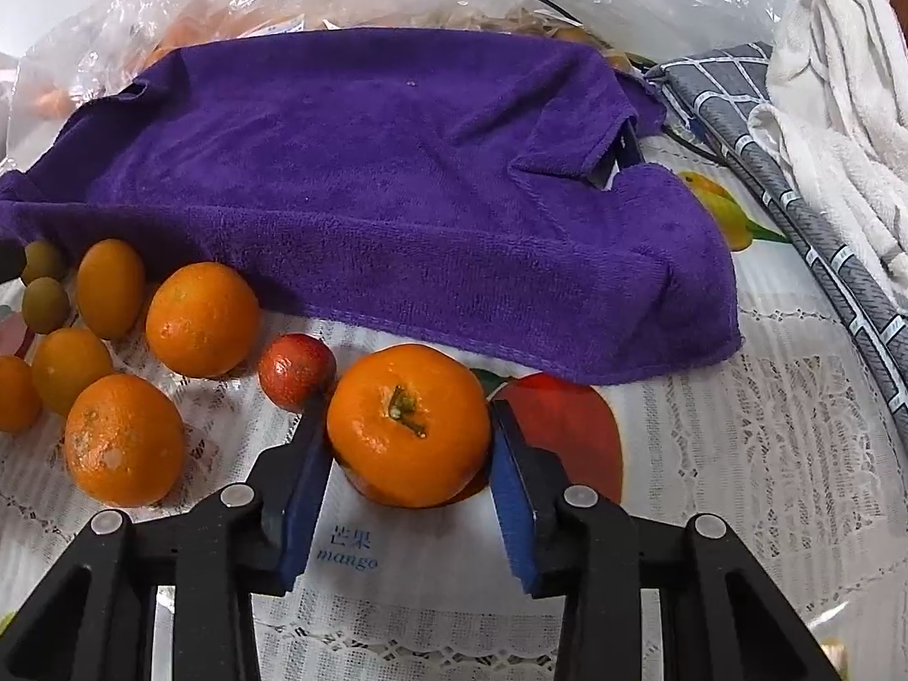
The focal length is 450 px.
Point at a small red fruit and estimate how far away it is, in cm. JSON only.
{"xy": [295, 360], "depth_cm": 12.5}
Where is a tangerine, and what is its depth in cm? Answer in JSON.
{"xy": [409, 425], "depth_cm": 9.6}
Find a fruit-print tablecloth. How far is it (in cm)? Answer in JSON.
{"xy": [726, 458], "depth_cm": 11.1}
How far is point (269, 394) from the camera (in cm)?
12.6
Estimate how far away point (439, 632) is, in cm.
9.1
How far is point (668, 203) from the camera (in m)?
0.13
